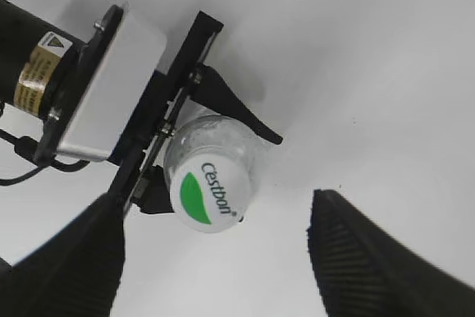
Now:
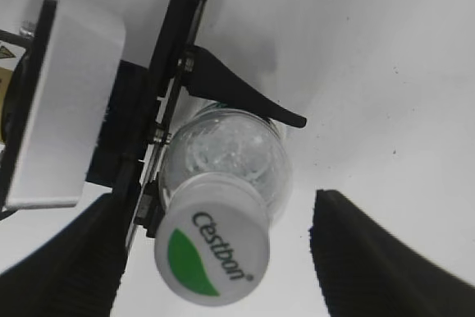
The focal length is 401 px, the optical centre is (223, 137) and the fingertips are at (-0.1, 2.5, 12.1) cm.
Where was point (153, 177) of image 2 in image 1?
[151, 166]
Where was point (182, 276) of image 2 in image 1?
[188, 207]
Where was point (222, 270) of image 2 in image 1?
[216, 206]
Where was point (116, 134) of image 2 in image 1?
[136, 119]
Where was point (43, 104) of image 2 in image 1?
[101, 80]
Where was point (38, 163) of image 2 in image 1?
[89, 122]
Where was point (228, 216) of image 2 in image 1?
[226, 168]
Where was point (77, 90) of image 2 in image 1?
[127, 74]
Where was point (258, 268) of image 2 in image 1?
[240, 208]
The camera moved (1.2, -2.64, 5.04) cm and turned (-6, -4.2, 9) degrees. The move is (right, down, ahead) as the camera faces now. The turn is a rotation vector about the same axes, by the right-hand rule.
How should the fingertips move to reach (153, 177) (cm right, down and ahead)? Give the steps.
In image 1: (151, 166)
Lens distortion: small
Corrected for the turn = (151, 166) rotated by (6, 4.2, -9) degrees = (183, 132)
Disparity in y = 132 - 177 = -45 px
Pixels from centre = 132 - 137 = -5 px
Depth = (focal length * move down - pixels from centre * move ahead) / disparity = (401 * (-2.64) - (-5) * 5.04) / (-45) = (-1058.64 - (-25.2)) / (-45) = -1033.44 / (-45) = 23.0 cm
Right of the camera = (x - centre x) * depth / focal length = (153 - 223) * 23.0 / 401 = -4.0 cm
Down from the camera = (y - centre y) * depth / focal length = (177 - 137) * 23.0 / 401 = 2.3 cm
From the fingertips = (right, down, depth) - fingertips = (-4.0, 2.3, 23.0) - (-0.1, 2.5, 12.1) = (-3.9, -0.2, 10.9) cm
Between the fingers? no
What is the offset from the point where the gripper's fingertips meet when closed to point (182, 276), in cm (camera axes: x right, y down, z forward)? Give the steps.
In image 1: (188, 207)
Lens distortion: small
Corrected for the turn = (188, 207) rotated by (6, 4.2, -9) degrees = (226, 167)
Disparity in y = 167 - 276 = -109 px
Pixels from centre = 167 - 137 = 30 px
Depth = (focal length * move down - pixels from centre * move ahead) / disparity = (401 * (-2.64) - 30 * 5.04) / (-109) = (-1058.64 - 151.2) / (-109) = -1209.84 / (-109) = 11.1 cm
Right of the camera = (x - centre x) * depth / focal length = (182 - 223) * 11.1 / 401 = -1.1 cm
Down from the camera = (y - centre y) * depth / focal length = (276 - 137) * 11.1 / 401 = 3.8 cm
From the fingertips = (right, down, depth) - fingertips = (-1.1, 3.8, 11.1) - (-0.1, 2.5, 12.1) = (-1.0, 1.3, -1.0) cm
Between the fingers? yes
